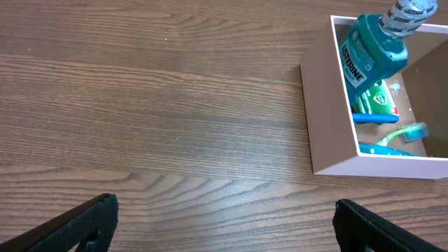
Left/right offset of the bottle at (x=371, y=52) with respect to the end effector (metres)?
0.159 to the right
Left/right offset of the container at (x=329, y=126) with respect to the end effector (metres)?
0.128 to the right
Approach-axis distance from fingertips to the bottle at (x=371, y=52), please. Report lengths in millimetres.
184
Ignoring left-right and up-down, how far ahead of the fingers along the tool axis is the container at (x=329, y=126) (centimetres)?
17.8
